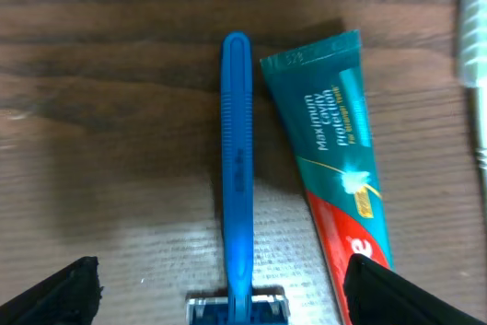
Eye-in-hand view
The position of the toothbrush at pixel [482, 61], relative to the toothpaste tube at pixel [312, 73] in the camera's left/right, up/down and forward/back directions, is 0.060m to the right, 0.005m up and 0.001m forward.
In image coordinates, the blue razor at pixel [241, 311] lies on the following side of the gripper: right.
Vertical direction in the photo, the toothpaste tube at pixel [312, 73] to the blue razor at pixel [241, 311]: down.
